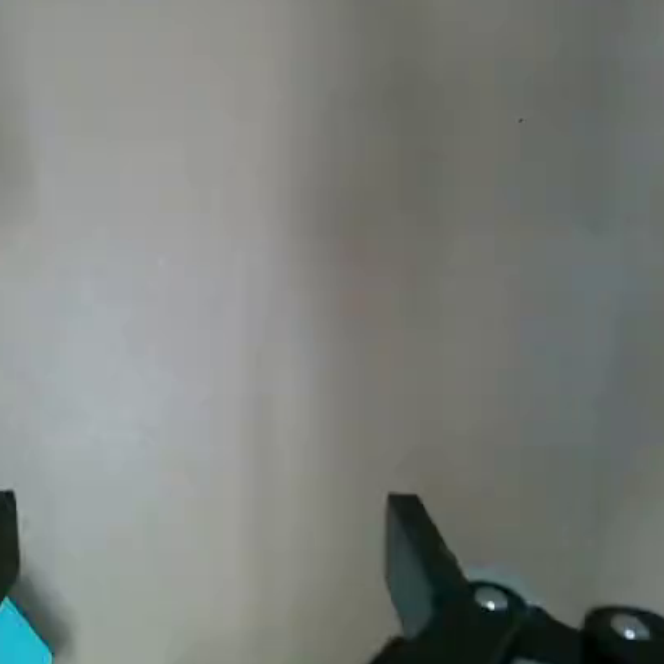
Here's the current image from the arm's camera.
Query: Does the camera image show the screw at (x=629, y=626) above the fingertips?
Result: no
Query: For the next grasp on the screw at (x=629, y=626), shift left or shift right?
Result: right
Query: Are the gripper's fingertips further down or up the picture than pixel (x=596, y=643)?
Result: up
